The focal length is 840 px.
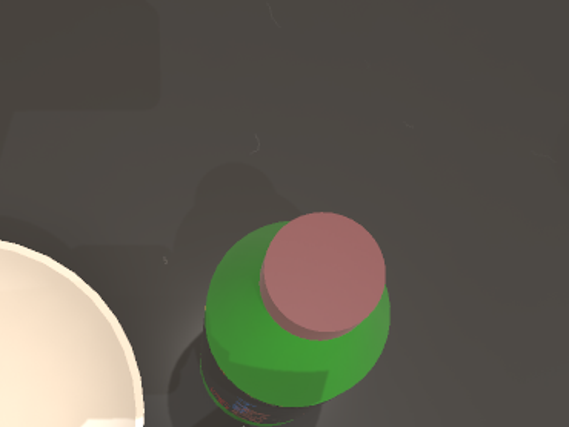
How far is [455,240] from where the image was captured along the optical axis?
0.38 m

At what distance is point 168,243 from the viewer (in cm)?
36.2

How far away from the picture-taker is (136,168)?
0.37m

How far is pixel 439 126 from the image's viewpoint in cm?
39.4

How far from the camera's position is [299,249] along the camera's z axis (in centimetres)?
20.5

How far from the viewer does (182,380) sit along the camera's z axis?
345 mm

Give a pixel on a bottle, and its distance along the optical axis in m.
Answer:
(306, 309), 0.201 m

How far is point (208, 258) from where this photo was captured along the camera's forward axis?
36.2cm

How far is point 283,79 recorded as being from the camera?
15.44 inches

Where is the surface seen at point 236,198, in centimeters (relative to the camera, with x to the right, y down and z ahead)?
(-2.1, -0.6, 37.2)

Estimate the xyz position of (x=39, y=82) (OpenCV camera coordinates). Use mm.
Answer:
(-107, -57, 378)
